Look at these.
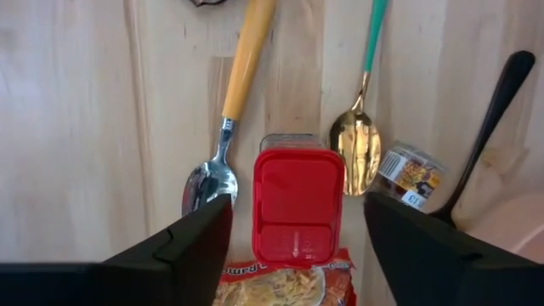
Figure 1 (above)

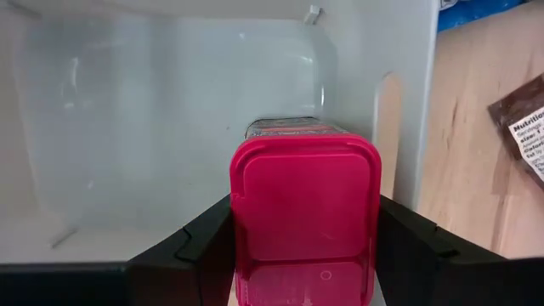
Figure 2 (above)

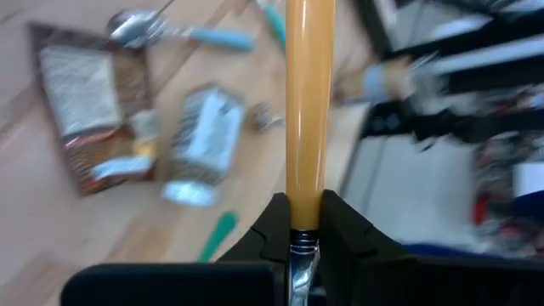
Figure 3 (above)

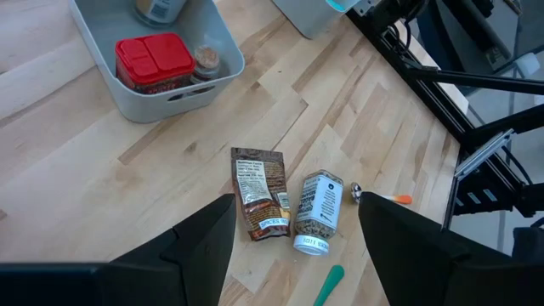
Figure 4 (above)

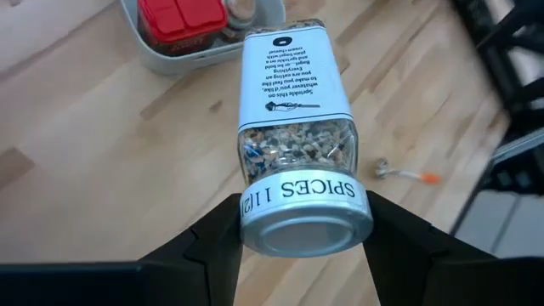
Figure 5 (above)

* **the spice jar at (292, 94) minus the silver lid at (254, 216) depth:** 2.3 cm
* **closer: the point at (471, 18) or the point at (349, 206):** the point at (349, 206)
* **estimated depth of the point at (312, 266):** 37.5 cm
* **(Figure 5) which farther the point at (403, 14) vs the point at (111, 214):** the point at (403, 14)
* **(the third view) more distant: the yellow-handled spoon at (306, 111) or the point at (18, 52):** the point at (18, 52)
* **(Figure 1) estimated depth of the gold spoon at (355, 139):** 19.7 cm
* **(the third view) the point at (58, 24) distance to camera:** 19.5 cm
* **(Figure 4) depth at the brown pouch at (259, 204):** 33.8 cm
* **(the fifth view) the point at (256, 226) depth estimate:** 8.2 cm
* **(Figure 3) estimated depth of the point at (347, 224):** 7.6 cm
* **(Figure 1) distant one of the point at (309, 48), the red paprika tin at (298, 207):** the point at (309, 48)
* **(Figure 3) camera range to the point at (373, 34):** 57.2 cm
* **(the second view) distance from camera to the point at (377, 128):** 16.7 cm
